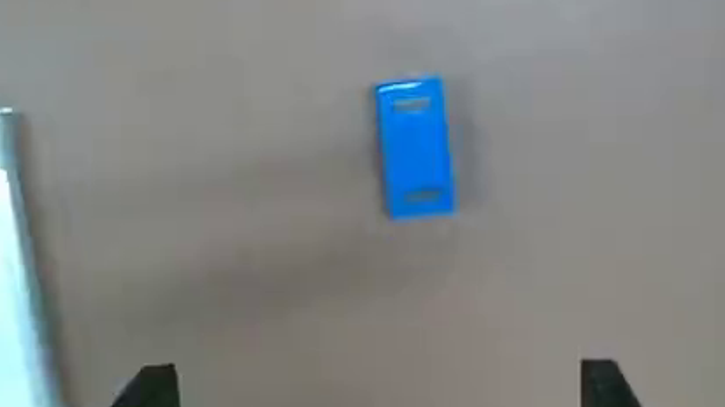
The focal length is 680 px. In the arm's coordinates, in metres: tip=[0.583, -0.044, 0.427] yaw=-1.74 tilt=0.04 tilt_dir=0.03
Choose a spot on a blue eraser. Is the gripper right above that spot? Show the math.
Blue eraser: at (418, 186)
Going straight down, the gripper lands at: (418, 161)
Offset right in the image ≈ -0.001 m
Offset up in the image ≈ -0.019 m
Image right, in the arm's axes = (cos(yaw), sin(yaw)) = (cos(-1.74), sin(-1.74)) = (-0.168, -0.986)
Image up, in the arm's axes = (-sin(yaw), cos(yaw)) = (0.986, -0.168)
Move = offset right · image right + offset up · image up = -0.001 · (-0.168, -0.986) + (-0.019) · (0.986, -0.168) = (-0.019, 0.004) m
Goal = tip + move = (0.583, -0.044) + (-0.019, 0.004) = (0.564, -0.040) m
Distance to move = √((-0.019)² + 0.004²) = 0.019 m
Lined up (within 0.02 m)? 0.019 < 0.02, so yes
